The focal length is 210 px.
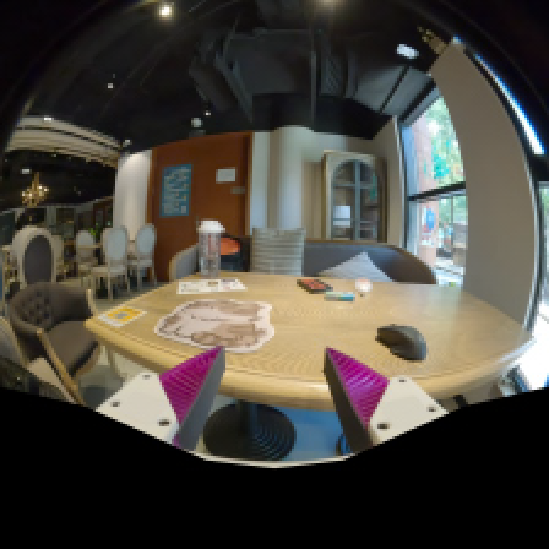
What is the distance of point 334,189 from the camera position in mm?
2560

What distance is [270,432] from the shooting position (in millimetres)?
905

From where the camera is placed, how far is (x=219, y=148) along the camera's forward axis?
9.624 feet

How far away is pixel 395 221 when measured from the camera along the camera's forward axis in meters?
2.29

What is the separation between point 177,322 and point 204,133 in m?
3.46

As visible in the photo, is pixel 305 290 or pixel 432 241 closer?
pixel 305 290

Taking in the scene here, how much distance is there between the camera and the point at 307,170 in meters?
2.80

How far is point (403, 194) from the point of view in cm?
203.6

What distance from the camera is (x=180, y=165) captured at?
3008mm

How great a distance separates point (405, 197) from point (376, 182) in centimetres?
57.0

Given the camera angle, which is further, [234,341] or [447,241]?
[447,241]

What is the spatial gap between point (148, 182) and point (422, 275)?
402.6 centimetres

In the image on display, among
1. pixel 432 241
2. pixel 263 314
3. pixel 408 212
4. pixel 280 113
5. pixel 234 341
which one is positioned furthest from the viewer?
pixel 280 113

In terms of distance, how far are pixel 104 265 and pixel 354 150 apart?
4046 mm

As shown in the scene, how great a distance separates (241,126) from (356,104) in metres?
1.72

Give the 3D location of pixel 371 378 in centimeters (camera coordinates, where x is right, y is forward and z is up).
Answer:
(5.5, 10.3, -6.0)

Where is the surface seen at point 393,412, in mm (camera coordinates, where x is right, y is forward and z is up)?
(52, 68, -61)

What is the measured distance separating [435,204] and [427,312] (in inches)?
71.05

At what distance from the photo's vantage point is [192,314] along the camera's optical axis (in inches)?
18.15

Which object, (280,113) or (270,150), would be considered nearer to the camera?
(280,113)

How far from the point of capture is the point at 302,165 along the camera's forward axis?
2772mm

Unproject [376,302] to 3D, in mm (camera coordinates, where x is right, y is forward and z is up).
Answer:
(296, 575, -84)

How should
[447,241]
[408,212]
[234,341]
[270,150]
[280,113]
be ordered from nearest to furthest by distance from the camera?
[234,341] < [447,241] < [408,212] < [280,113] < [270,150]
